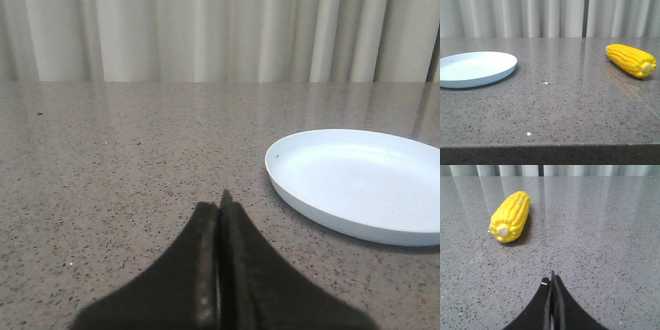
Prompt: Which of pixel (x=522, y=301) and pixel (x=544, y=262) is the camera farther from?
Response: Pixel (x=544, y=262)

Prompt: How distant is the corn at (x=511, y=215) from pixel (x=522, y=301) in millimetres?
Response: Approximately 121 millimeters

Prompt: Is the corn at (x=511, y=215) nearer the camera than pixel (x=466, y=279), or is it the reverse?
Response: Pixel (x=466, y=279)

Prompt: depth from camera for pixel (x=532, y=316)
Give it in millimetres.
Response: Approximately 70 millimeters

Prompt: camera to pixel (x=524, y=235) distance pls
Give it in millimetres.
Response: Approximately 284 millimeters

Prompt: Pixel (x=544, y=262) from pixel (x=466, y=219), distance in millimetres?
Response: Approximately 210 millimeters

